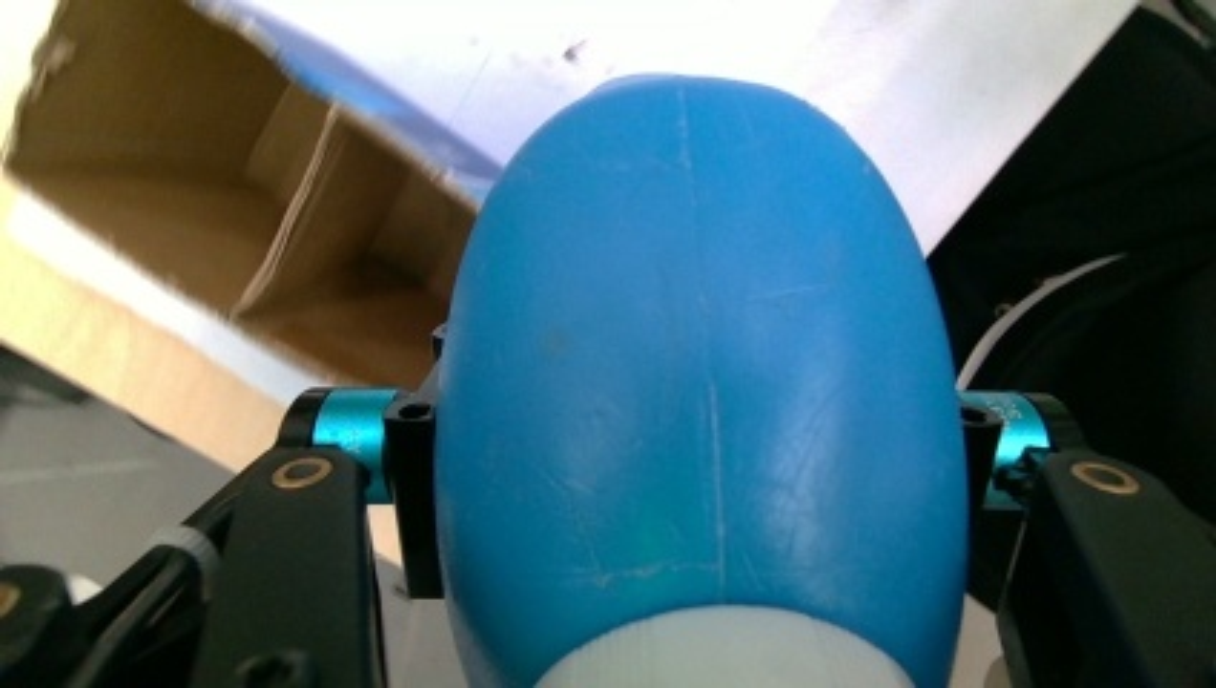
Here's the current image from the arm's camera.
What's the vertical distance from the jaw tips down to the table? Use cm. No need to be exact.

34

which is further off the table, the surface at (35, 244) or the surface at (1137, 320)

surface at (1137, 320)

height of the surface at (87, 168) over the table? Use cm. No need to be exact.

15

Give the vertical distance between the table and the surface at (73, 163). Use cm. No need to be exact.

15

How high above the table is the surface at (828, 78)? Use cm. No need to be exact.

6

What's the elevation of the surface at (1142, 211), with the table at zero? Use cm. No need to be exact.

0

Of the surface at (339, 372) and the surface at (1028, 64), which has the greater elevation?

surface at (339, 372)

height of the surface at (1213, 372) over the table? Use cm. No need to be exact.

10

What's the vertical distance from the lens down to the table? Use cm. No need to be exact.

45

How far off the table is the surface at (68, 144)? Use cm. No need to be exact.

16

